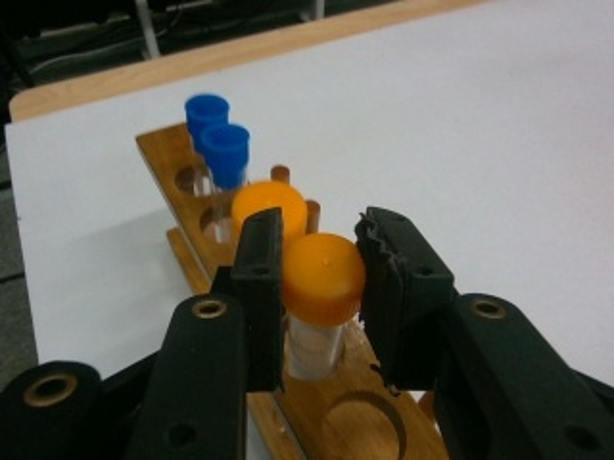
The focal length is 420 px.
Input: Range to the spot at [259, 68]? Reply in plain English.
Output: Looking through the camera, the spot at [259, 68] is about 41.8 centimeters away.
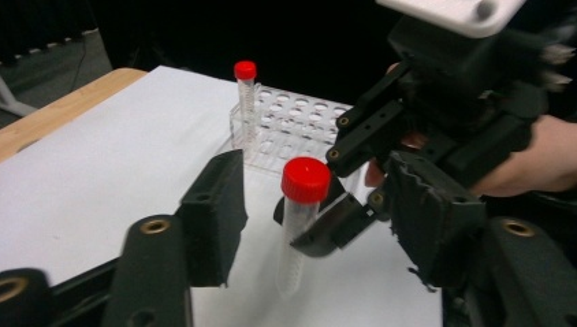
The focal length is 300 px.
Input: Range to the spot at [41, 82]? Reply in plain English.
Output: Looking through the camera, the spot at [41, 82] is about 166.2 centimeters away.
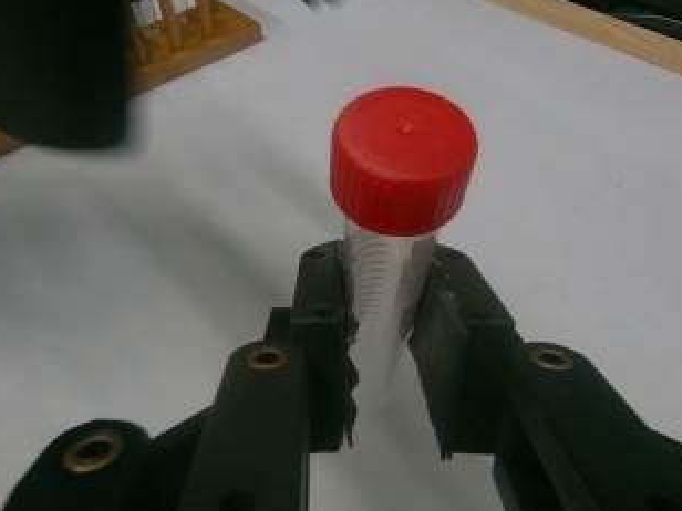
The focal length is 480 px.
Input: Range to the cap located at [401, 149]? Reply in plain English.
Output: Looking through the camera, the cap located at [401, 149] is about 5.6 centimeters away.
